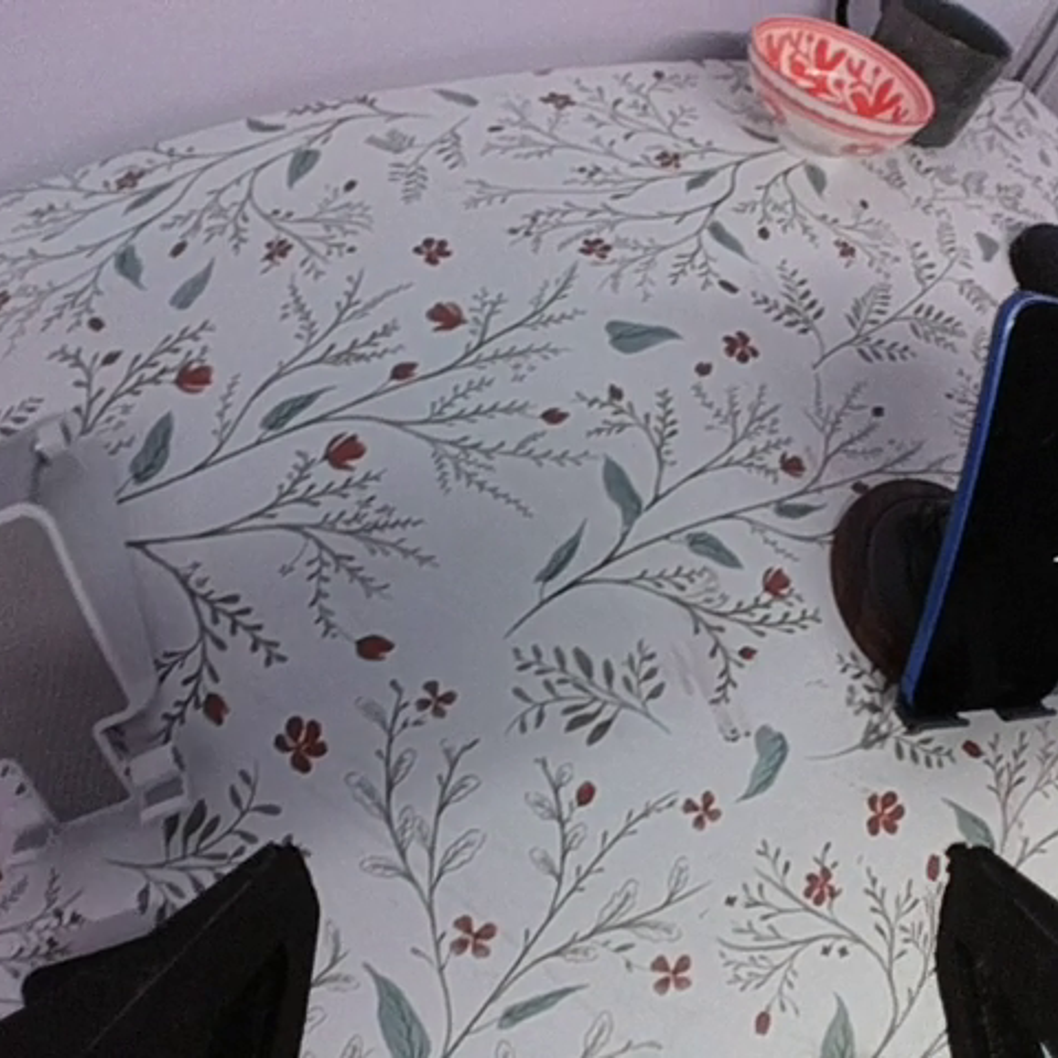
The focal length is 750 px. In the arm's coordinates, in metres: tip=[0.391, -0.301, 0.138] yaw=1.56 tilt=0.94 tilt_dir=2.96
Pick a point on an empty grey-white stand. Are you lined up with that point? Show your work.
Empty grey-white stand: pixel (31, 662)
Spot straight below the gripper: (527, 887)
Gap right in the image ~ -0.146 m
Gap up in the image ~ 0.041 m
Image right, in the arm's axes = (cos(yaw), sin(yaw)) = (cos(1.56), sin(1.56)) = (0.011, 1.000)
Image up, in the arm's axes = (-sin(yaw), cos(yaw)) = (-1.000, 0.011)
Move = gap right * image right + gap up * image up = -0.146 * (0.011, 1.000) + 0.041 * (-1.000, 0.011) = (-0.043, -0.146) m
Target = tip + move = (0.391, -0.301) + (-0.043, -0.146) = (0.348, -0.447) m
Distance to move = sqrt((-0.043)**2 + (-0.146)**2) = 0.152 m
Lined up (within 0.02 m)? 0.152 >= 0.02, so no
